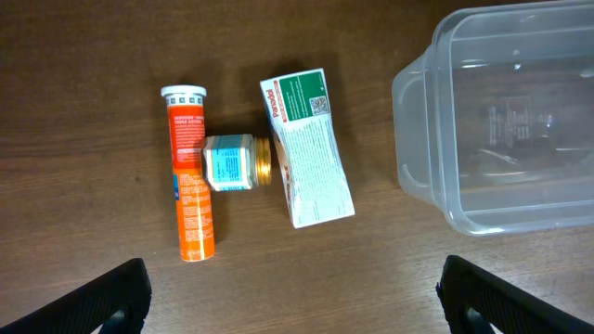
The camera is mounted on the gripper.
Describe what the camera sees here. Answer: A wooden surface is seen from above, holding an orange tube with a white cap, a small jar with a gold-colored lid, and a mostly white box with printed text. A clear plastic bin sits at the upper right. Two dark gripper fingers reach in from the bottom corners.
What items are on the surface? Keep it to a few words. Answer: Orange tube, small jar, printed box, clear plastic bin
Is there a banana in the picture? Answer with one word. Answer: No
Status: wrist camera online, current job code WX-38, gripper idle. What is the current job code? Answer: The current job code is WX-38.
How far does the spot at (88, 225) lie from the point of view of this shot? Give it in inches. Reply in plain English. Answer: Approximately 10.1 inches.
